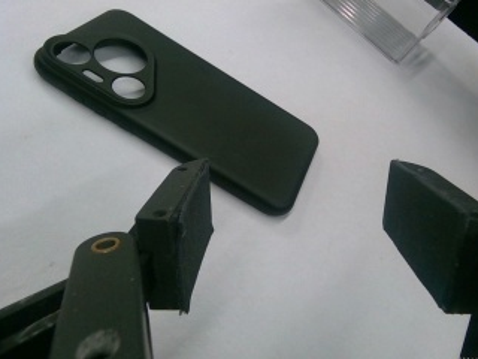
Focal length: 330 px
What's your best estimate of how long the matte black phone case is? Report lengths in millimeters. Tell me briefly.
Roughly 160mm.
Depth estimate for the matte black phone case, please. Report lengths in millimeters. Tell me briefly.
Close to 194mm.
